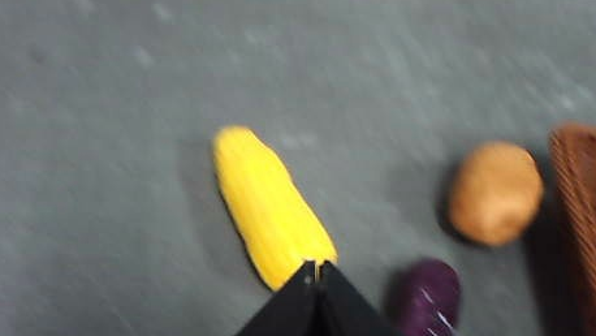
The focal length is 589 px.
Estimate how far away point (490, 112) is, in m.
0.561
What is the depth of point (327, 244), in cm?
34.6
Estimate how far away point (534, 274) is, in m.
0.427
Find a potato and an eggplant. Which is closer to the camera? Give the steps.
Potato: at (495, 192), depth ≈ 39.7 cm
Eggplant: at (427, 306), depth ≈ 33.0 cm
Depths: 33.0 < 39.7
Closer to the camera: eggplant
